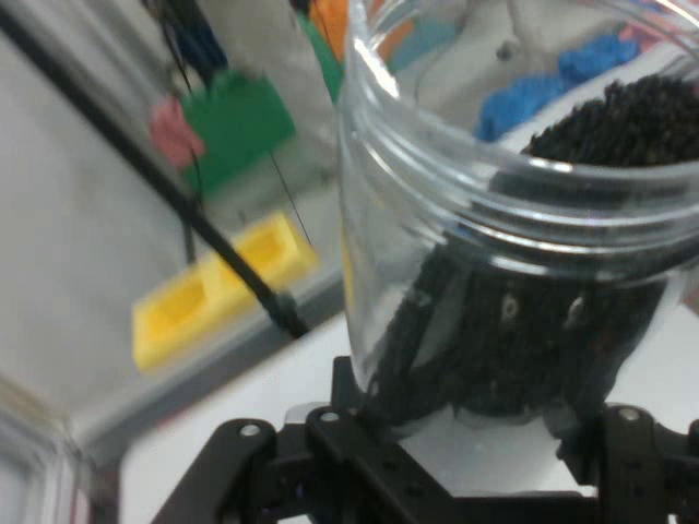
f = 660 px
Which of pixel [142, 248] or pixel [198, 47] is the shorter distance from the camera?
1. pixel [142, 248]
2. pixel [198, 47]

1

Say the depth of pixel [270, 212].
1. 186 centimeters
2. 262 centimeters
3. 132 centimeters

2

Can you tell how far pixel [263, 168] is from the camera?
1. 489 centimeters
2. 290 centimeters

2

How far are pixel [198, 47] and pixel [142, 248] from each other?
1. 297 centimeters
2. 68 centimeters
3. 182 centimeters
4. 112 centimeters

4

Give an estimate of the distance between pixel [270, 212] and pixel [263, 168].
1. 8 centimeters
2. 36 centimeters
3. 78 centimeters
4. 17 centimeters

2

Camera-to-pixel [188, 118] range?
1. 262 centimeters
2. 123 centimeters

1

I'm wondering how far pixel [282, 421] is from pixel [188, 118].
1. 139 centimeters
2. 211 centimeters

2

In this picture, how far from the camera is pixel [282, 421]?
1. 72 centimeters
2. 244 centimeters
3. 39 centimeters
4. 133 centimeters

1

